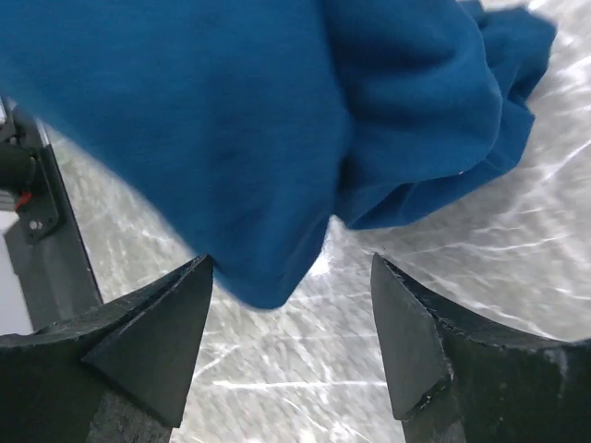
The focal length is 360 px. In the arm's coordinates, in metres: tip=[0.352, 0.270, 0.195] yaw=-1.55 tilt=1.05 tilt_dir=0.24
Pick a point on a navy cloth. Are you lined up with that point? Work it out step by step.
Navy cloth: pixel (428, 77)
Going straight down, the gripper lands at: (372, 267)
Offset right in the image ≈ 0.058 m
Offset up in the image ≈ 0.074 m
Image right, in the arm's axes = (cos(yaw), sin(yaw)) = (cos(-1.55), sin(-1.55)) = (0.021, -1.000)
Image up, in the arm's axes = (-sin(yaw), cos(yaw)) = (1.000, 0.021)
Move = offset right × image right + offset up × image up = 0.058 × (0.021, -1.000) + 0.074 × (1.000, 0.021) = (0.075, -0.056) m
Target = tip + move = (0.352, 0.270) + (0.075, -0.056) = (0.427, 0.214) m
Distance to move = √(0.075² + (-0.056)²) = 0.094 m
Lined up (within 0.02 m)? 0.094 ≥ 0.02, so no
